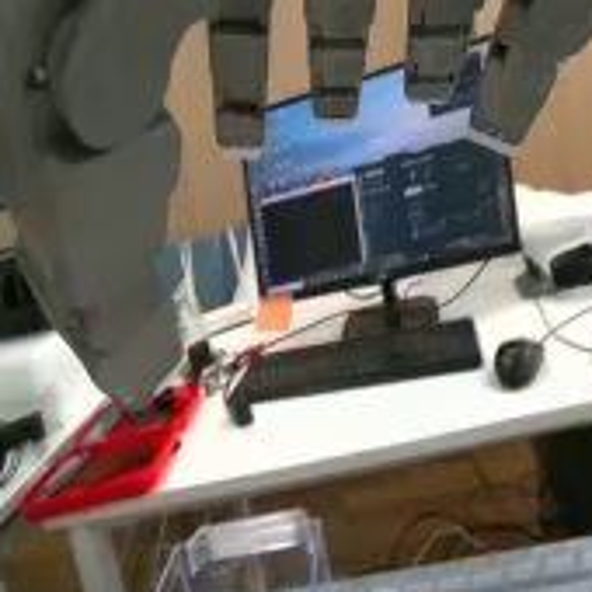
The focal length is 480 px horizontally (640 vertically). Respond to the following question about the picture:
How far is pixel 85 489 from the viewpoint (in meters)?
0.681

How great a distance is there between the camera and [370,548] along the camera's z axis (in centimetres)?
157.4

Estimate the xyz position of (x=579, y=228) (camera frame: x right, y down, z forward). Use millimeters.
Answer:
(582, -105, 952)

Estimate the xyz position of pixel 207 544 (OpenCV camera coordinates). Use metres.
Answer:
(-0.062, 0.132, 0.343)

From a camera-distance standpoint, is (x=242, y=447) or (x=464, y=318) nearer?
(x=242, y=447)

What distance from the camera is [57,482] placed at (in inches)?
29.71

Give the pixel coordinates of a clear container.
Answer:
(248, 538)

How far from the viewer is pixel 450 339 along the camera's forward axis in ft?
2.700

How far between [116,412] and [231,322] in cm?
45.8

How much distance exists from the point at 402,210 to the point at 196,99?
1945mm

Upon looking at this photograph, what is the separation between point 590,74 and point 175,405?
224.8cm

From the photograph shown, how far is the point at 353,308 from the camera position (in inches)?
44.63

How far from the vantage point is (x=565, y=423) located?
1.986ft

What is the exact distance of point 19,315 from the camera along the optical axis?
1034 millimetres

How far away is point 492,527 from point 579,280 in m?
0.839

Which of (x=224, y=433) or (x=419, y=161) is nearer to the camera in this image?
(x=224, y=433)

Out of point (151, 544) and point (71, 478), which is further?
point (151, 544)

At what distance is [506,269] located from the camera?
1105mm
